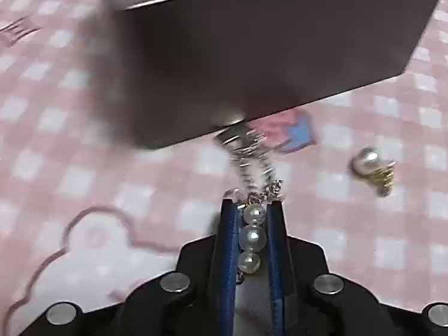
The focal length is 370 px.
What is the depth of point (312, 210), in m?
0.132
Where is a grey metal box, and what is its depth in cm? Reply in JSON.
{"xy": [274, 51], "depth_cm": 12.5}
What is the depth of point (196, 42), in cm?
10.7
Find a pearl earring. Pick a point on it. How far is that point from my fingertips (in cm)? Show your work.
Where the fingertips would meet: pixel (251, 217), depth ~ 13.1 cm
Pearl earring: pixel (373, 165), depth ~ 14.0 cm
Ahead = object depth - fingertip depth = 14.0 - 13.1 = 0.9 cm
Right of the fingertips ~ 4.8 cm
Down from the fingertips ~ -1.7 cm
Total distance = sqrt(ahead**2 + right**2 + down**2) = sqrt(0.9**2 + 4.8**2 + (-1.7)**2) = 5.2 cm
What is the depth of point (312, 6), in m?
0.115
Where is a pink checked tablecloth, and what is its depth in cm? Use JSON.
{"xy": [22, 171], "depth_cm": 12.6}
